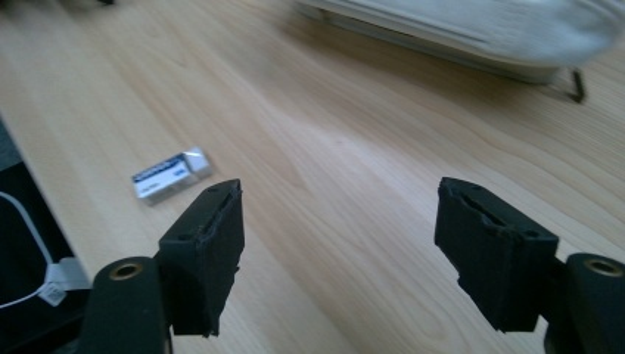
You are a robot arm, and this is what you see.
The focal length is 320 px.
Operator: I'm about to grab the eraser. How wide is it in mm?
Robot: 20 mm
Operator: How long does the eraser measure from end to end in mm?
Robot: 44 mm
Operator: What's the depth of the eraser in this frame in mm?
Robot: 189 mm
